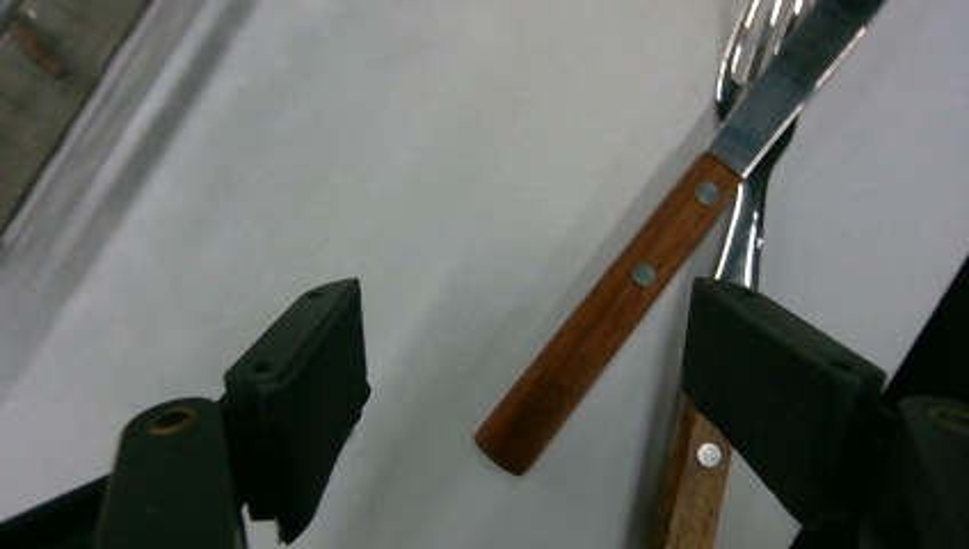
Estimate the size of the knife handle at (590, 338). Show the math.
Actual span ≈ 10.3 cm
Edge pixels: (493, 461), (727, 168)
Span in pixels = sqrt((727 - 493)^2 + (461 - 168)^2) = 375 px
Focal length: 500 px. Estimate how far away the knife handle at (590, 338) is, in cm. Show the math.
Depth = focal length * actual span / span in pixels = 500 * 10.3 / 375 = 13.7 cm
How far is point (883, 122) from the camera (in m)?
0.141
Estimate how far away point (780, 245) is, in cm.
13.9
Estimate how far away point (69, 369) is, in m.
0.136
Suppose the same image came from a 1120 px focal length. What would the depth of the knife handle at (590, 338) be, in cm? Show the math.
Depth = focal length * actual span / span in pixels = 1120 * 10.3 / 375 = 30.8 cm
